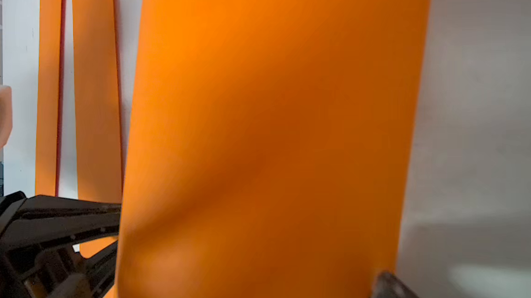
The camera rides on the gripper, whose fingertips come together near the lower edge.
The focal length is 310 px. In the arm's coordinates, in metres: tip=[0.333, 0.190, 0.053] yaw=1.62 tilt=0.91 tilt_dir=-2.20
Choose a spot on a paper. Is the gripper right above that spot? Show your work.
Paper: pixel (262, 79)
Spot straight below the gripper: (229, 289)
Gap right in the image ≈ 0.017 m
Gap up in the image ≈ 0.057 m
Image right, in the arm's axes = (cos(yaw), sin(yaw)) = (cos(1.62), sin(1.62)) = (-0.049, 0.999)
Image up, in the arm's axes = (-sin(yaw), cos(yaw)) = (-0.999, -0.049)
Move = gap right × image right + gap up × image up = 0.017 × (-0.049, 0.999) + 0.057 × (-0.999, -0.049) = (-0.058, 0.014) m
New position = tip + move = (0.333, 0.190) + (-0.058, 0.014) = (0.275, 0.204) m
Length of the move = √((-0.058)² + 0.014²) = 0.060 m
Lined up (within 0.02 m)? 0.060 ≥ 0.02, so no
